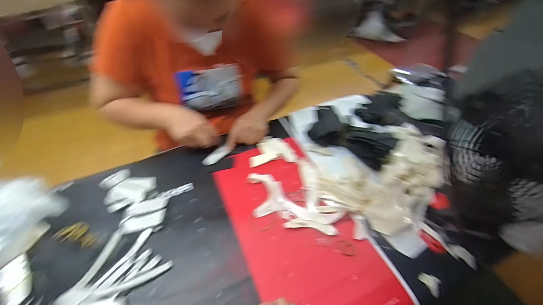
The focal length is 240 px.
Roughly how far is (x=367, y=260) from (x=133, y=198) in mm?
464

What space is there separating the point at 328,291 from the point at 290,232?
11.5 cm

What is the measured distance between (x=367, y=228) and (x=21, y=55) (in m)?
2.70

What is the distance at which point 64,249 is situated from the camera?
41.2cm

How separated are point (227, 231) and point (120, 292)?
188 millimetres

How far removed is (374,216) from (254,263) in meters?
0.25

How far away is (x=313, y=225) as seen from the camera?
46.8 cm

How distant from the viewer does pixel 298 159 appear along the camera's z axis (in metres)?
0.58

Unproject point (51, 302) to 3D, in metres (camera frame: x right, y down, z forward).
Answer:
(-0.329, 0.225, 0.362)

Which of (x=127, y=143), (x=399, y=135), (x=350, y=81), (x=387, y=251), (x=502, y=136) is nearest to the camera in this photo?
(x=502, y=136)

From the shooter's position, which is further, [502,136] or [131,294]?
[131,294]

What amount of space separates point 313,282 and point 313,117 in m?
0.38

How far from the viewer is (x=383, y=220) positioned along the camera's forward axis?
47.0 centimetres

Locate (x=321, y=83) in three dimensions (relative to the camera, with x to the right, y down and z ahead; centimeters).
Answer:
(47.4, -66.2, 230.1)

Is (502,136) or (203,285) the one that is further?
(203,285)

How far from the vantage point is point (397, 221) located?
462mm

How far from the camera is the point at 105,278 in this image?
0.39 m

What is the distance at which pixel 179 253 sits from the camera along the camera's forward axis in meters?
0.43

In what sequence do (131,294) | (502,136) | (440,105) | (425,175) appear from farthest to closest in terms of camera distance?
(440,105)
(425,175)
(131,294)
(502,136)

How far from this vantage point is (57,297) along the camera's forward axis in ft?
1.21

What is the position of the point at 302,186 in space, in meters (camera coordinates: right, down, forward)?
(0.067, 0.073, 0.528)

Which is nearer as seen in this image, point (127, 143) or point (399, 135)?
point (399, 135)

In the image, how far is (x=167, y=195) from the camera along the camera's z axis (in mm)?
512
